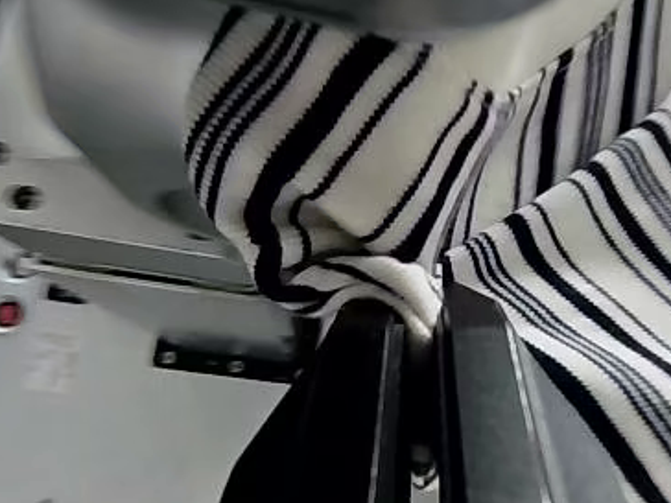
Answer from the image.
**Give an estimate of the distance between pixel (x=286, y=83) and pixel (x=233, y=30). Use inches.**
0.4 in

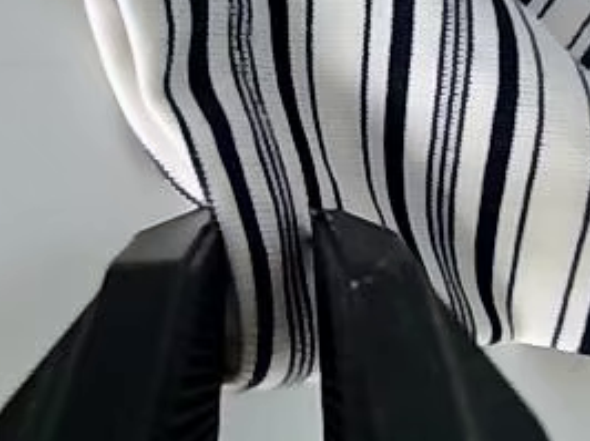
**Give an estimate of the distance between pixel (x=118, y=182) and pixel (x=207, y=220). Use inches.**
1.2 in

